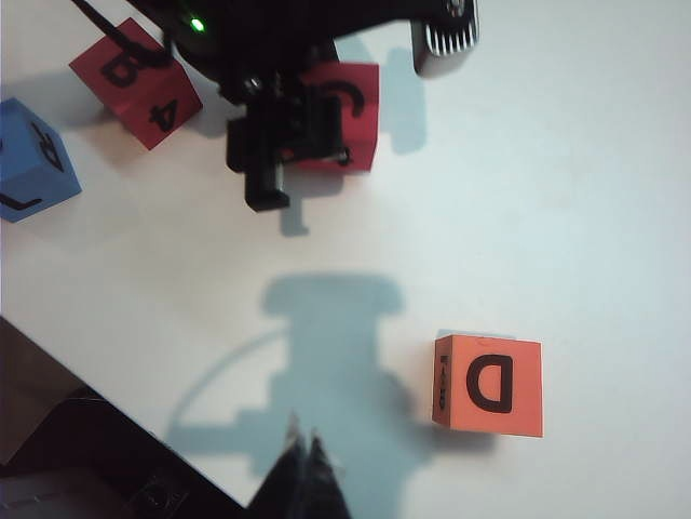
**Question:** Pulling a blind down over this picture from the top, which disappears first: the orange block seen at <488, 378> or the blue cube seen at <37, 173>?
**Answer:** the blue cube

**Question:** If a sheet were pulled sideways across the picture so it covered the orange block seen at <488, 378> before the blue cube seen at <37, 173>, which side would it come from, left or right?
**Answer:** right

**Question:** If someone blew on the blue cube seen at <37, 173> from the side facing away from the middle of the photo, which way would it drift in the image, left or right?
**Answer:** right

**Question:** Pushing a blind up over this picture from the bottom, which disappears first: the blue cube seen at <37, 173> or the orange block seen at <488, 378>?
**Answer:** the orange block

